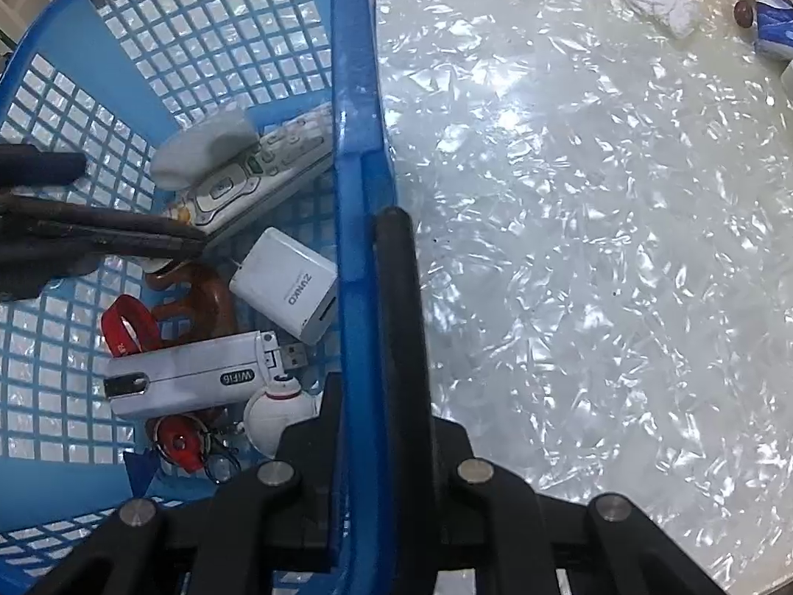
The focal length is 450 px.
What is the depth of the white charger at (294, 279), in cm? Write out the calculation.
True span ≈ 3.6 cm
Edge pixels: (268, 320), (314, 251)
Span in pixels = √((314 - 268)² + (320 - 251)²) = 83 px
Depth = focal length × true span / span in pixels = 450 × 3.6 / 83 = 19.5 cm
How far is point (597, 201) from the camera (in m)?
0.21
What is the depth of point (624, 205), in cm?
21.0
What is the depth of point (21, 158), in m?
0.13
